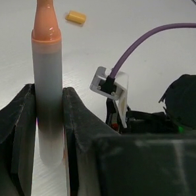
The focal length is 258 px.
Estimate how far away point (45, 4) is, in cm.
12.1
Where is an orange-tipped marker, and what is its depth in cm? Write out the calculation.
Pixel: (47, 65)
Edge pixels: (34, 72), (62, 70)
Size in the image = √((62 − 34)² + (72 − 70)²) = 28 px
Real size ≈ 1.4 cm
Depth = focal length × real size ÷ size in the image = 258 × 1.4 ÷ 28 = 12.9 cm
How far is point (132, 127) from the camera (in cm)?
33.3
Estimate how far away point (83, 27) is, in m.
0.595
